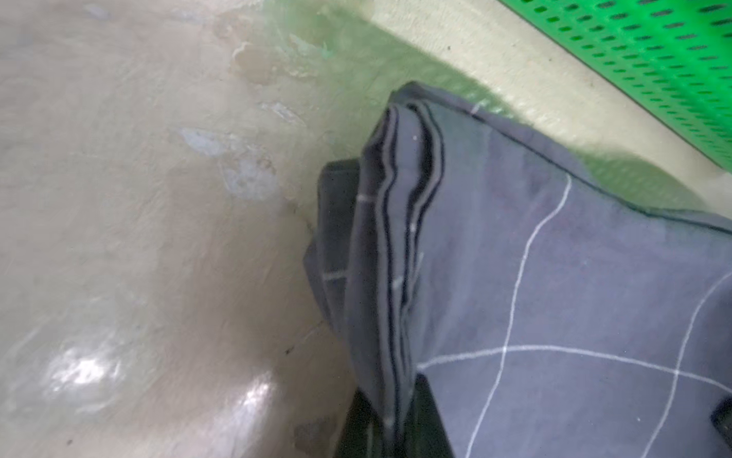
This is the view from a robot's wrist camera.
Report the depth value at the surface at (221, 64). Report lengths in inches.
4.4
Report the depth value at the surface at (147, 176). Report lengths in inches.
4.3
Report the depth value at the surface at (280, 366). Report lengths in inches.
5.1
Report the depth value at the surface at (617, 160). Report lengths in inches.
6.5
